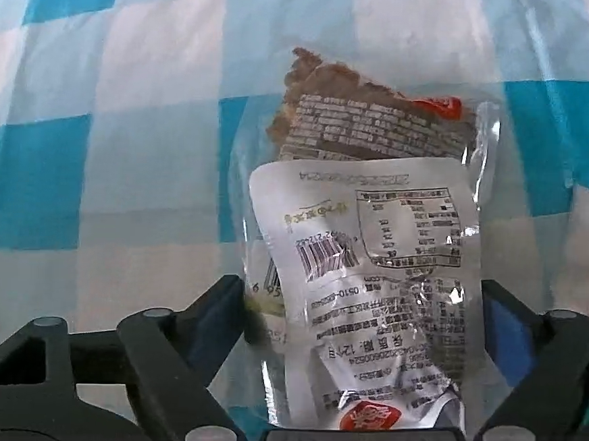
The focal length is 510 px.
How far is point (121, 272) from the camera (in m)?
0.16
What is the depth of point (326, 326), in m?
0.13
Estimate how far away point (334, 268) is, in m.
0.13
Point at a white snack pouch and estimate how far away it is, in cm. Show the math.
Pixel: (373, 243)
Opposite edges: (283, 297), (480, 289)
Size in the image = √((480 - 283)² + (297 - 289)²) = 197 px
Actual size ≈ 5.3 cm
Distance = focal length · actual size / size in the image = 510 · 5.3 / 197 = 13.7 cm
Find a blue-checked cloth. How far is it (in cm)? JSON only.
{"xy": [99, 36], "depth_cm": 20.0}
